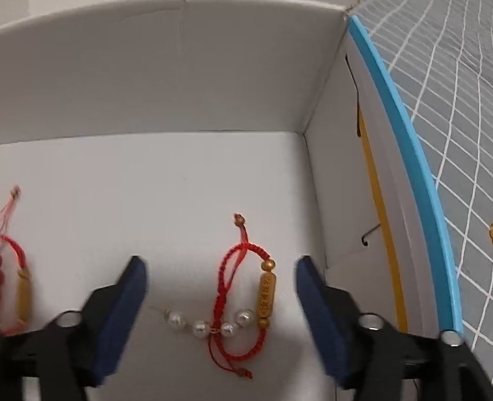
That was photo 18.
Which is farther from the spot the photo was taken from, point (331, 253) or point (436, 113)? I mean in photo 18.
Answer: point (436, 113)
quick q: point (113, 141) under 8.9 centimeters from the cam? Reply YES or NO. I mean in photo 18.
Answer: NO
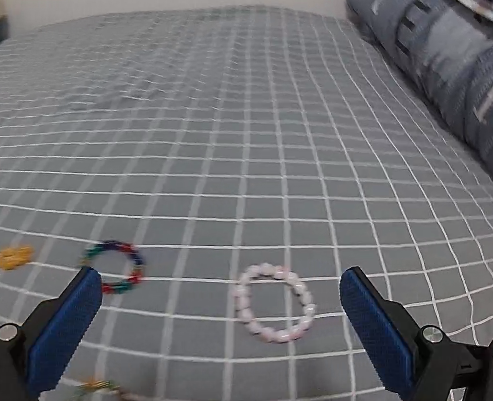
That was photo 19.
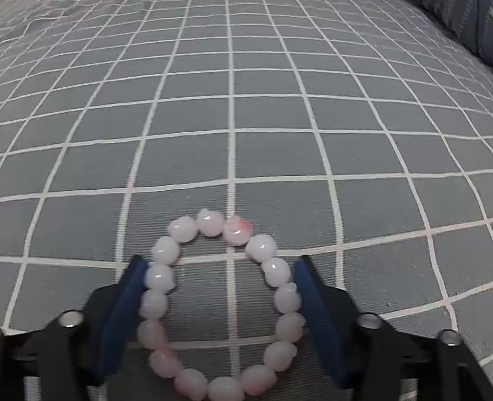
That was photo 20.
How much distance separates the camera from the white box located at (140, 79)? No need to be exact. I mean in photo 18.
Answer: roughly 17 centimeters
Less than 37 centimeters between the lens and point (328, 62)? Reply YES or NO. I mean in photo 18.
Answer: YES
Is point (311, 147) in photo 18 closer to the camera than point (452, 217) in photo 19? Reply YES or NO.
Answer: YES
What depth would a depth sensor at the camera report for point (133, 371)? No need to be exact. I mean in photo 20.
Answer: roughly 9 centimeters
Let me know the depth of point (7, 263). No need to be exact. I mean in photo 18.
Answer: roughly 17 centimeters
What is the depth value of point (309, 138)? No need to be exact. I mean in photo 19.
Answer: roughly 44 centimeters
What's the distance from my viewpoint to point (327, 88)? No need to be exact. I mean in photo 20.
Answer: roughly 20 centimeters
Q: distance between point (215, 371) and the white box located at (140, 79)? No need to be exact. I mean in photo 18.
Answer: roughly 19 centimeters
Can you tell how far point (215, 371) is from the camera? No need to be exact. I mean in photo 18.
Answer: roughly 16 centimeters
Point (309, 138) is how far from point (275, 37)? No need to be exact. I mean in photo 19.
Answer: roughly 47 centimeters
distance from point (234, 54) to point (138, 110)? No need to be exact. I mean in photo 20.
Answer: roughly 10 centimeters
